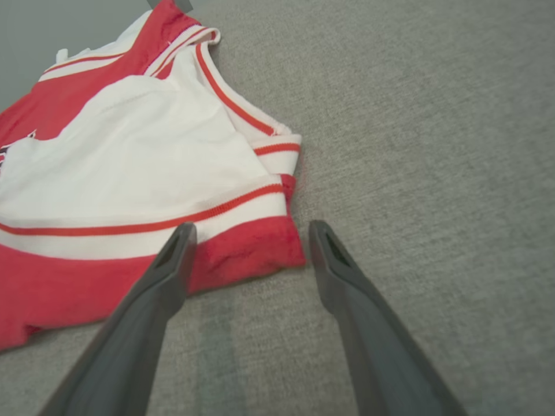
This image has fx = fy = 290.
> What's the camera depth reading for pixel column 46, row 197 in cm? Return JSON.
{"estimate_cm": 14.6}
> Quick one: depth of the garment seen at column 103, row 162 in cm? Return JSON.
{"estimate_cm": 14.9}
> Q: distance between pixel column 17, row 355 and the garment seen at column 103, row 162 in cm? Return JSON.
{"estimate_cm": 10.4}
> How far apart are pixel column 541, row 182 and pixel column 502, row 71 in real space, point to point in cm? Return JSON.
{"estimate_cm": 5.5}
